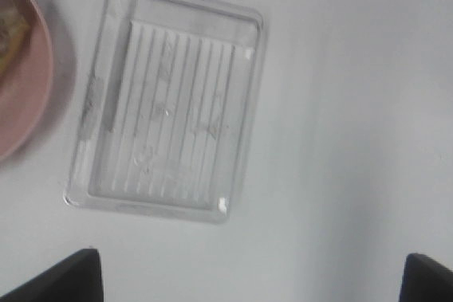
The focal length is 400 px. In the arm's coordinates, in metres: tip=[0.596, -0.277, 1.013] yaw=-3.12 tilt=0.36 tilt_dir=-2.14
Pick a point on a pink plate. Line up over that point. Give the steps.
Pink plate: at (25, 84)
Spot straight below the gripper: (191, 191)
Gap right in the image ≈ -0.140 m
Gap up in the image ≈ 0.095 m
Image right, in the arm's axes = (cos(yaw), sin(yaw)) = (cos(-3.12), sin(-3.12)) = (-1.000, -0.022)
Image up, in the arm's axes = (-sin(yaw), cos(yaw)) = (0.022, -1.000)
Move = gap right · image right + gap up · image up = -0.140 · (-1.000, -0.022) + 0.095 · (0.022, -1.000) = (0.142, -0.092) m
Goal = tip + move = (0.596, -0.277) + (0.142, -0.092) = (0.738, -0.369) m
Distance to move = √(0.142² + (-0.092)²) = 0.169 m
Lined up to begin with (within 0.02 m)? 0.169 ≥ 0.02, so no
